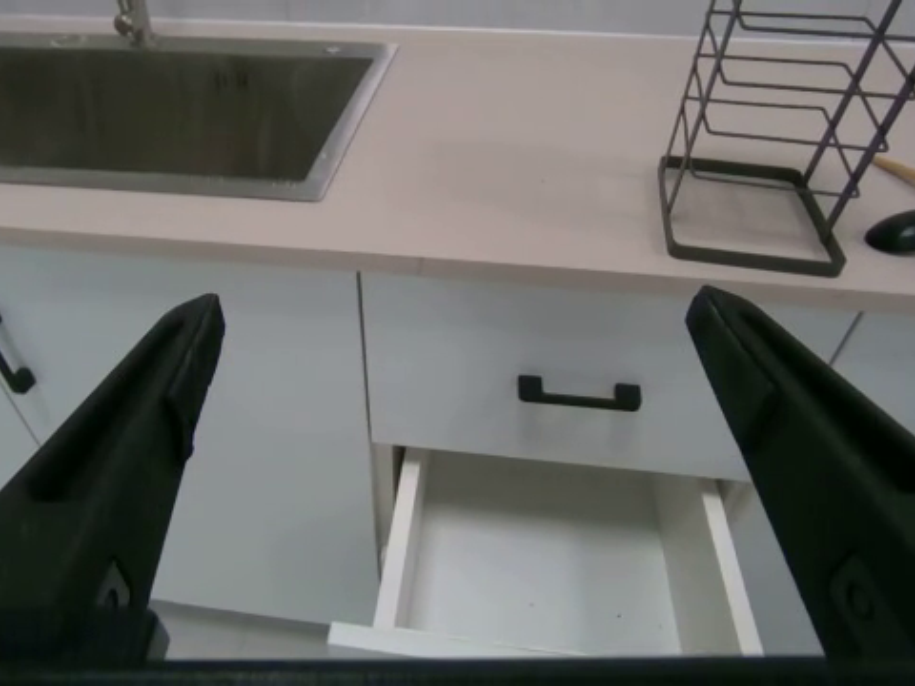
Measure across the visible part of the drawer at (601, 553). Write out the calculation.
Physical span ≈ 31.7 cm
Edges: (387, 553), (734, 553)
Span in the image = 734 − 387 = 347 px
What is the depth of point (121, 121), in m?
0.86
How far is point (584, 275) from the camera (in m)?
0.43
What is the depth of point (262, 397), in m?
0.57
